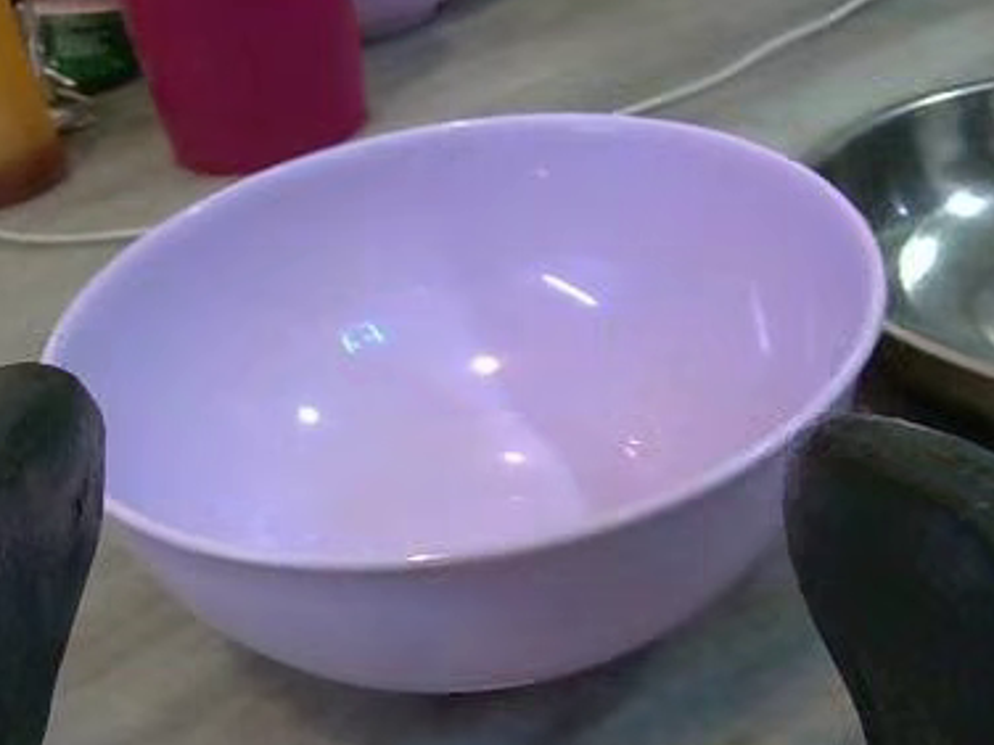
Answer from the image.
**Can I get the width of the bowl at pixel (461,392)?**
Approximately 12.6 cm

